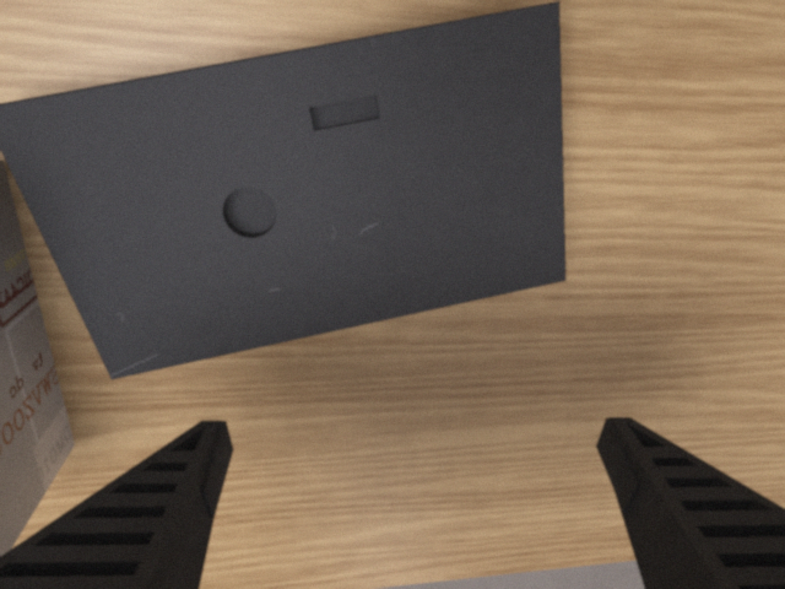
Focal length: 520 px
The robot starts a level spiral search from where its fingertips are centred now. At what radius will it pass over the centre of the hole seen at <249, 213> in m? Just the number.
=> 0.05
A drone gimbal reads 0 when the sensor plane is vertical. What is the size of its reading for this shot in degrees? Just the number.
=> 64
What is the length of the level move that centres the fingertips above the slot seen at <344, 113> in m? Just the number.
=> 0.06
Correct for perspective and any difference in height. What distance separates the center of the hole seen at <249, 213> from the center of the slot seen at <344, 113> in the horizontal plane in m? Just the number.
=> 0.03
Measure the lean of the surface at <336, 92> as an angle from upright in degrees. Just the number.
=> 90
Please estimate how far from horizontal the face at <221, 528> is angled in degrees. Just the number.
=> 0
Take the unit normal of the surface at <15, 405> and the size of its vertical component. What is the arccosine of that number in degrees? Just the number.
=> 90
